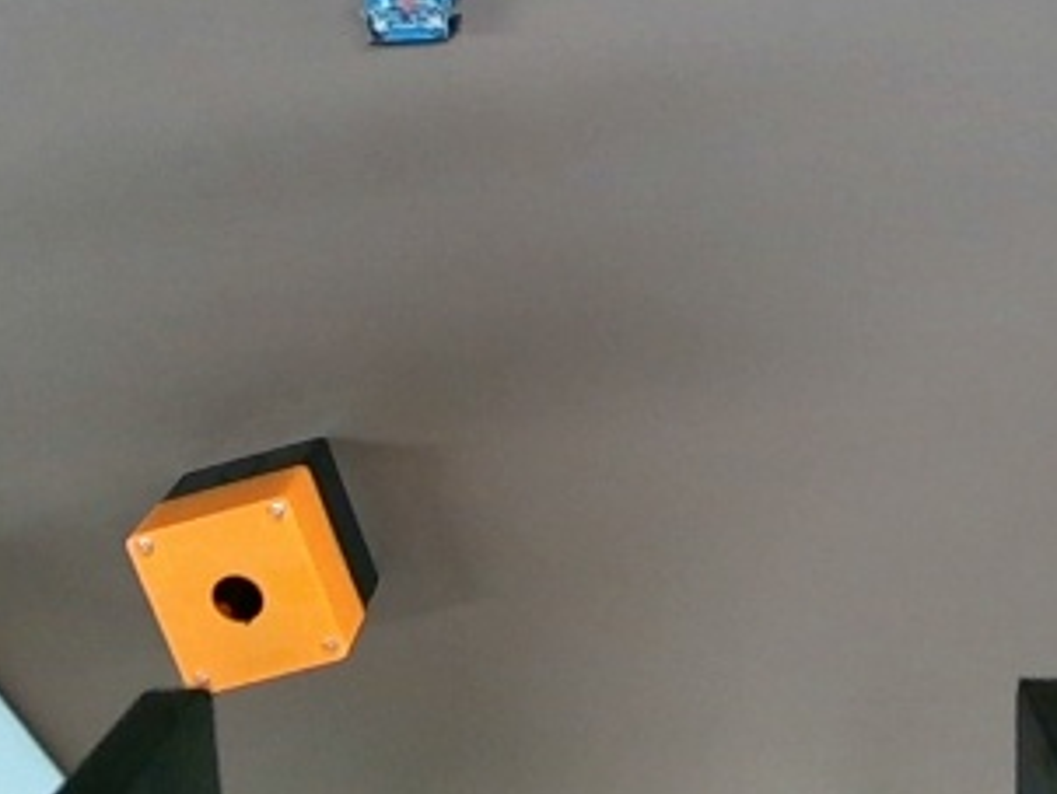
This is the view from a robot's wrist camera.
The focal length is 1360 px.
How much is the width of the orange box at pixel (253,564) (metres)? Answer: 0.089 metres
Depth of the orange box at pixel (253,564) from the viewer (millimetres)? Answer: 560 millimetres
